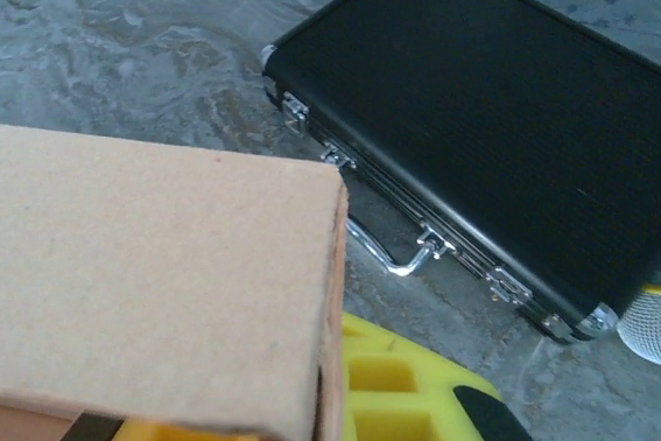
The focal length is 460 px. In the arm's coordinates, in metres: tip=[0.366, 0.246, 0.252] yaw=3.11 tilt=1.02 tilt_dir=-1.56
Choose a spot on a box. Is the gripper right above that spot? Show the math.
Box: at (113, 270)
Where the gripper would land: (294, 337)
Gap right in the picture ≈ -0.024 m
Gap up in the picture ≈ 0.002 m
Picture right, in the arm's axes = (cos(yaw), sin(yaw)) = (cos(3.11), sin(3.11)) = (-1.000, 0.032)
Picture up, in the arm's axes = (-sin(yaw), cos(yaw)) = (-0.032, -1.000)
Move = gap right × picture right + gap up × picture up = -0.024 × (-1.000, 0.032) + 0.002 × (-0.032, -1.000) = (0.024, -0.003) m
New position = tip + move = (0.366, 0.246) + (0.024, -0.003) = (0.390, 0.243) m
Length of the move = √(0.024² + (-0.003)²) = 0.024 m
Lined up (within 0.02 m)? 0.024 ≥ 0.02, so no
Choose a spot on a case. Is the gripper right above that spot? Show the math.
Case: at (486, 153)
Where the gripper would land: (294, 337)
Gap right in the picture ≈ 0.120 m
Gap up in the picture ≈ 0.149 m
Picture right, in the arm's axes = (cos(yaw), sin(yaw)) = (cos(3.11), sin(3.11)) = (-1.000, 0.032)
Picture up, in the arm's axes = (-sin(yaw), cos(yaw)) = (-0.032, -1.000)
Move = gap right × picture right + gap up × picture up = 0.120 × (-1.000, 0.032) + 0.149 × (-0.032, -1.000) = (-0.125, -0.145) m
New position = tip + move = (0.366, 0.246) + (-0.125, -0.145) = (0.241, 0.101) m
Length of the move = √((-0.125)² + (-0.145)²) = 0.191 m
Lined up (within 0.02 m)? 0.191 ≥ 0.02, so no
